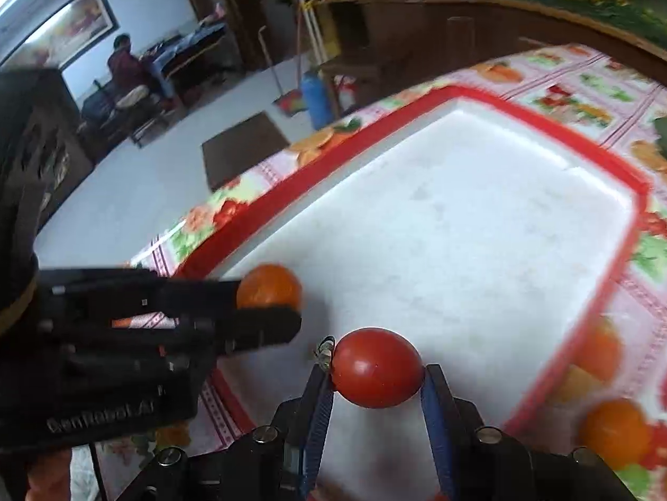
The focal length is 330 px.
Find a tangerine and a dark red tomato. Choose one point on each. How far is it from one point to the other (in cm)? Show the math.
Tangerine: at (614, 430), depth ≈ 10.1 cm
Dark red tomato: at (376, 370), depth ≈ 10.6 cm
Offset in the image plane ≈ 10.7 cm
Depth offset = 10.6 - 10.1 = 0.5 cm
Distance = √(offset in the image plane² + depth offset²) = √(10.7² + 0.5²) = 10.7 cm
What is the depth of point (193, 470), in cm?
6.7
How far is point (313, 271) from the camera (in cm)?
20.3
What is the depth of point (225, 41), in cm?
252.7
